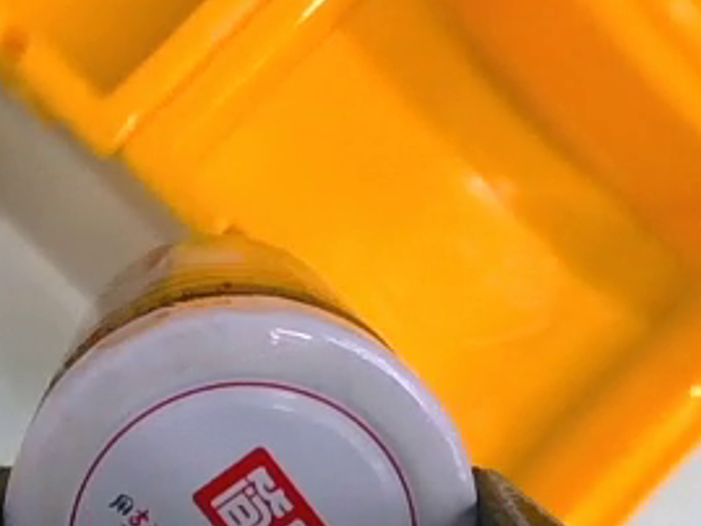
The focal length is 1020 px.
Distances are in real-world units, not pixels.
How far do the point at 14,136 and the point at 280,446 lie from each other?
0.735 ft

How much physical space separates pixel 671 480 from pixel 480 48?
0.15 metres

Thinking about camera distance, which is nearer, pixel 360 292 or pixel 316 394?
pixel 316 394

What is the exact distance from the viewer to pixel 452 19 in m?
0.33

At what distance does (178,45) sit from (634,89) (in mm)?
117

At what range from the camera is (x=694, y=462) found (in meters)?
0.35

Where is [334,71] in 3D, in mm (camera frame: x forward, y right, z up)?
(329, -6, 59)

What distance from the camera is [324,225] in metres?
0.33

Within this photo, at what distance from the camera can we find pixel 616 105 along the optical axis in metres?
0.29

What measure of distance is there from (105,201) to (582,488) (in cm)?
16.9

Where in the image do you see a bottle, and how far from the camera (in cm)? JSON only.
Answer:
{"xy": [241, 522], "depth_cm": 12.2}

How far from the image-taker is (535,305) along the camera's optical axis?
337 mm

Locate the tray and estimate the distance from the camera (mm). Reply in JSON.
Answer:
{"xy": [514, 162], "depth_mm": 338}

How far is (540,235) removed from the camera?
33.8 cm

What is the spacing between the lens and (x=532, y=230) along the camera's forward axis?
338mm

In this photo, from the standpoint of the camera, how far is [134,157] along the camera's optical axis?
0.24 meters

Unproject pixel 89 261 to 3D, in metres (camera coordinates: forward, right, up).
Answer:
(0.317, -0.082, 0.000)
